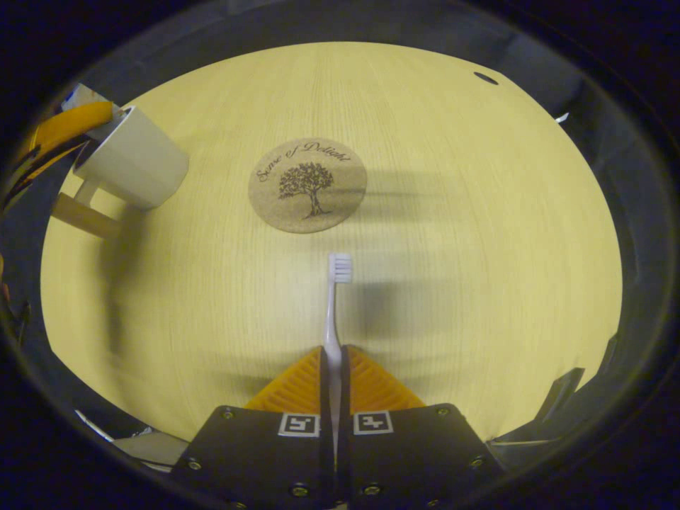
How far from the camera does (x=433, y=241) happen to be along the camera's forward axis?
159 mm

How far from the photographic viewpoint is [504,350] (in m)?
0.137

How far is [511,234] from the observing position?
157 millimetres

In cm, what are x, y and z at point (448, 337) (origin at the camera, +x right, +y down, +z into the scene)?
(8.0, 6.8, 14.3)

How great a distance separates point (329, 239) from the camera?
0.162 m

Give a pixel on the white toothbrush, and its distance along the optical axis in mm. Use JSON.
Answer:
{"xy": [331, 326], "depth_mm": 144}

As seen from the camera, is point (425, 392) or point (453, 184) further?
point (453, 184)

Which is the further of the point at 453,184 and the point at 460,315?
the point at 453,184

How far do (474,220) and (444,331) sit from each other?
0.102 metres

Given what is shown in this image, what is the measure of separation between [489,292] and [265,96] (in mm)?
333

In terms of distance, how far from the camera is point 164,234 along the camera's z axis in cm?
16.7

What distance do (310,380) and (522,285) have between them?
185 mm

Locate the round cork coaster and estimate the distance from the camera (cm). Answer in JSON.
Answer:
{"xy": [307, 185], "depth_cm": 16.8}

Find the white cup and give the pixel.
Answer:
(133, 163)

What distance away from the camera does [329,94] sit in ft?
0.654

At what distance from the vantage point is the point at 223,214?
169mm

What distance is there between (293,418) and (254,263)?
12.3cm

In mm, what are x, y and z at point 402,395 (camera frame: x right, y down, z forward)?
(30, 75, 85)

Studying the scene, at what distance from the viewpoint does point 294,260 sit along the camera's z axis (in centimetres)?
15.9
